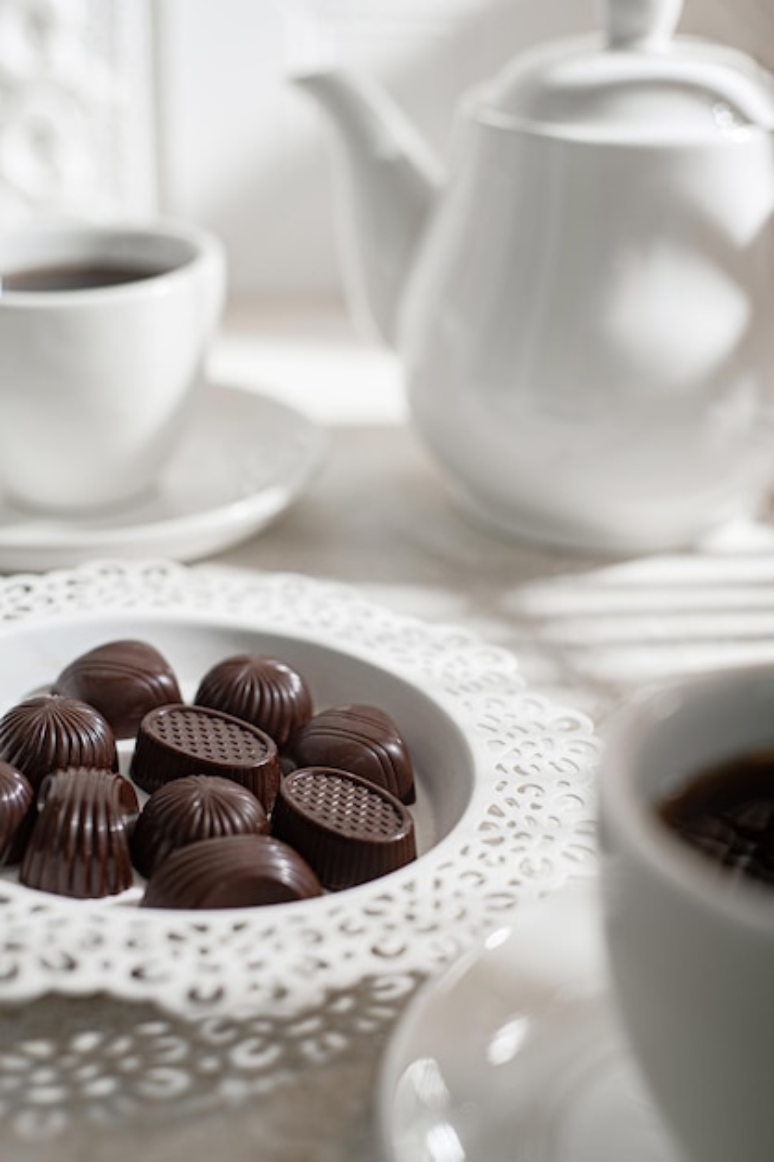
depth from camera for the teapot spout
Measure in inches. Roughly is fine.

Approximately 30 inches.

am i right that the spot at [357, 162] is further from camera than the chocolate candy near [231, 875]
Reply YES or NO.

YES

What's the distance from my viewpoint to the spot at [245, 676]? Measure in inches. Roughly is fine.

Estimated at 24 inches.

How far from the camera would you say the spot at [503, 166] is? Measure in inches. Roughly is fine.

Approximately 27 inches.

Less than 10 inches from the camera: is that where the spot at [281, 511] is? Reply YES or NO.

NO

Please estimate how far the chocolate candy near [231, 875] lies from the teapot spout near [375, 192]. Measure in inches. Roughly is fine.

That's roughly 12 inches.

